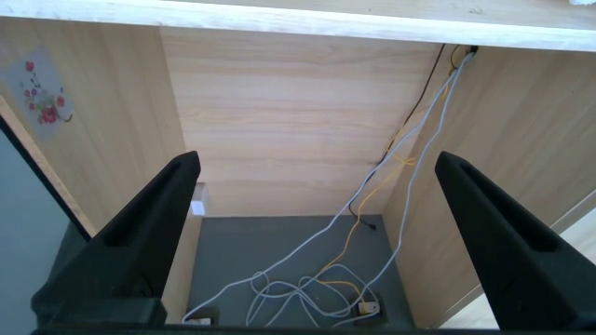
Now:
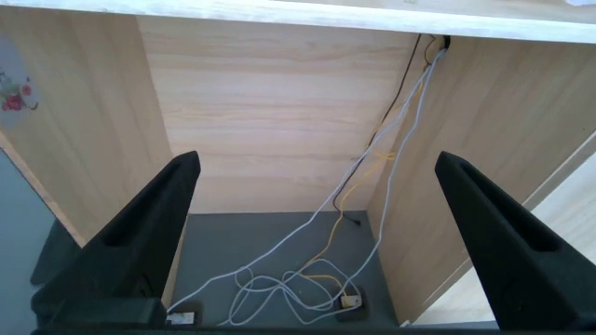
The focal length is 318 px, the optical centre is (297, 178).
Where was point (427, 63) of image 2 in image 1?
[453, 67]
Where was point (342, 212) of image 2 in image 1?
[359, 217]
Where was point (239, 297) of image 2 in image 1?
[256, 303]
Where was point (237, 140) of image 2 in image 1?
[255, 145]
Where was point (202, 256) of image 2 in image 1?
[217, 261]
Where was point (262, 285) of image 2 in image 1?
[278, 290]
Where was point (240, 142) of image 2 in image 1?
[258, 147]
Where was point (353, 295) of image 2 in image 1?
[371, 301]
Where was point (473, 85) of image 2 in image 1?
[505, 90]
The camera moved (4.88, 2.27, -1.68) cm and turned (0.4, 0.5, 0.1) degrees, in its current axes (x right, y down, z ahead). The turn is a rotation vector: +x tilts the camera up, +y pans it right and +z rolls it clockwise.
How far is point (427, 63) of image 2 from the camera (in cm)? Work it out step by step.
Same point in image 1: (453, 67)
Lens distortion: small
Without the rotation = (453, 67) rotated by (-0.4, -0.5, -0.1) degrees = (449, 70)
Shift in x = 449 - 427 = 22 px
Pixels from centre = 449 - 297 = 152 px
Depth = (focal length × move right - pixels from centre × move ahead) / shift = (318 × 4.88 - 152 × (-1.68)) / 22 = (1551.84 - (-255.36)) / 22 = 1807.2 / 22 = 82.1 cm
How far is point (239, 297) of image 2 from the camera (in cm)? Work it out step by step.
Same point in image 1: (256, 303)
Lens distortion: small
Without the rotation = (256, 303) rotated by (-0.4, -0.5, -0.1) degrees = (253, 306)
Shift in x = 253 - 239 = 14 px
Pixels from centre = 253 - 297 = -44 px
Depth = (focal length × move right - pixels from centre × move ahead) / shift = (318 × 4.88 - (-44) × (-1.68)) / 14 = (1551.84 - 73.92) / 14 = 1477.92 / 14 = 105.6 cm
